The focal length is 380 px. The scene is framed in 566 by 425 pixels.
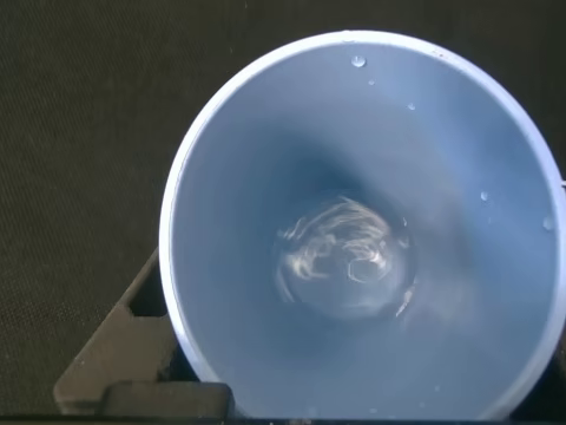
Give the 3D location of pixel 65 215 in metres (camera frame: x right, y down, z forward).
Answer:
(-0.105, 0.002, 0.195)

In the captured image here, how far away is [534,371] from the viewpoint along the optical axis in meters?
0.07

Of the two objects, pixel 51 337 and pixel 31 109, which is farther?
pixel 31 109

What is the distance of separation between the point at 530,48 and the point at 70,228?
262 mm

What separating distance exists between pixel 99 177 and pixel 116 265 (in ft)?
0.15

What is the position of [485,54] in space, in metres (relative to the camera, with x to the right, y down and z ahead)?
(0.113, -0.088, 0.204)

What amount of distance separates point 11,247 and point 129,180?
62mm

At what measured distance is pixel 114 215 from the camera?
7.63 inches

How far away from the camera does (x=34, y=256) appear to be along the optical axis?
0.19 meters

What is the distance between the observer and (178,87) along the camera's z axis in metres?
0.21

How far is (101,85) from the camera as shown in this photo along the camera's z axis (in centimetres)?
20.8

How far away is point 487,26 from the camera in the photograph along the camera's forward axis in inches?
8.19

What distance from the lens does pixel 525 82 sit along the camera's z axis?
20.0 cm

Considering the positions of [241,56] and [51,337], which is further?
[241,56]

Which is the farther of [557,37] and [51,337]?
[557,37]

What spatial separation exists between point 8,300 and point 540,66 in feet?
0.97

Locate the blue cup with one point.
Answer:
(369,237)

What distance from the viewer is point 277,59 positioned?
77 millimetres
